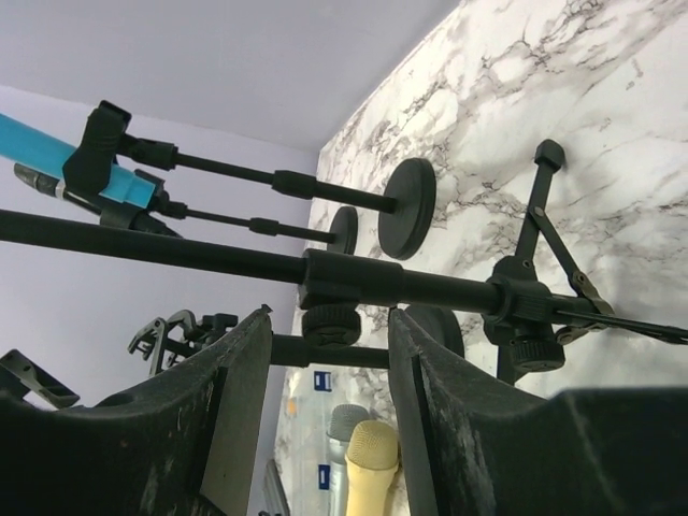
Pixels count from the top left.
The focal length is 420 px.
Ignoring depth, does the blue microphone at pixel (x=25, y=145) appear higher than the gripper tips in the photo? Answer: Yes.
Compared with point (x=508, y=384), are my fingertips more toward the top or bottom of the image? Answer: The fingertips are nearer the top of the image than point (x=508, y=384).
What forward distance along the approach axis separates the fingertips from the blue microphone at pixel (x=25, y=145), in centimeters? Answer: 22.0 cm ahead.
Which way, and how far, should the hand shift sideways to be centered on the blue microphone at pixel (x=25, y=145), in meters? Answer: About 0.262 m left.
